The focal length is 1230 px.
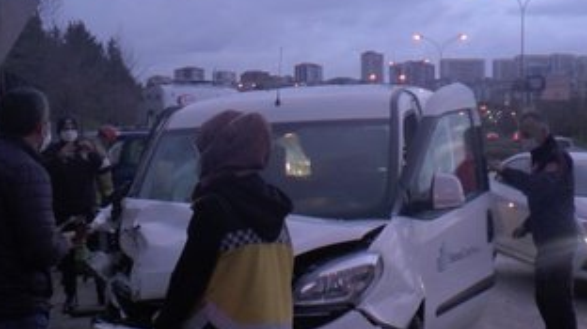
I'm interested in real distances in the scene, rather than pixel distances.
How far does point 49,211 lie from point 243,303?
892 millimetres

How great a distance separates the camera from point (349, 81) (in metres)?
11.1

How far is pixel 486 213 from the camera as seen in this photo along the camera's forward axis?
31.8ft

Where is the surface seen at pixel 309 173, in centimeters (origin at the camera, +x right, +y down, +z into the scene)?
(10, 6, 801)

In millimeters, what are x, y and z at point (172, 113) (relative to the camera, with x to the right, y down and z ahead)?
(-898, -376, 9099)

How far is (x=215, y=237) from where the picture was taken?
16.4 ft

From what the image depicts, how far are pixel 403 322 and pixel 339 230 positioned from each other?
63 cm

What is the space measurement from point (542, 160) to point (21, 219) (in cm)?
539

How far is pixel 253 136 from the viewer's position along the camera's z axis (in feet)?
16.9

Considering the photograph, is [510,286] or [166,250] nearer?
[166,250]

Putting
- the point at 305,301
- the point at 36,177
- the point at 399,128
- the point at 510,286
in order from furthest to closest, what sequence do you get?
the point at 510,286, the point at 399,128, the point at 305,301, the point at 36,177

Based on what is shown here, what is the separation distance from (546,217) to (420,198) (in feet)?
5.91

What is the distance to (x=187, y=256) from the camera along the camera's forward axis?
503 centimetres

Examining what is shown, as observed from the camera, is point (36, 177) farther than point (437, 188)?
No

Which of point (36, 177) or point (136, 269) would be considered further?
point (136, 269)

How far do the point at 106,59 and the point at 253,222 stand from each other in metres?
66.2

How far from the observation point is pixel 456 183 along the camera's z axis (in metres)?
7.68

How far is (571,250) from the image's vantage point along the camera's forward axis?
363 inches

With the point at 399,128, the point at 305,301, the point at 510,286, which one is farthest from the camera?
the point at 510,286

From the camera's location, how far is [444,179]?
7.66m

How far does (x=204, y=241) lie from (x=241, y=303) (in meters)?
0.30

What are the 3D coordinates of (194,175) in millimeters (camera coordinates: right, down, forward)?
(-669, 76, 8316)

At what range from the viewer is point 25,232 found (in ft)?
16.3
